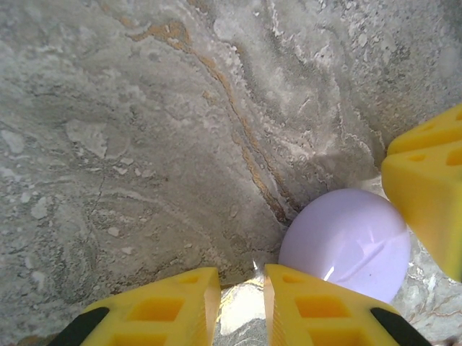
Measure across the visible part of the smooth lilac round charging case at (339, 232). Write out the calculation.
True span ≈ 4.1 cm
Endpoints: (297, 217), (408, 258)
Span in pixels = √((408 - 297)² + (258 - 217)²) = 118 px
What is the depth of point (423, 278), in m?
0.14
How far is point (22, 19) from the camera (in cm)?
6.1
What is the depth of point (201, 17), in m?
0.07
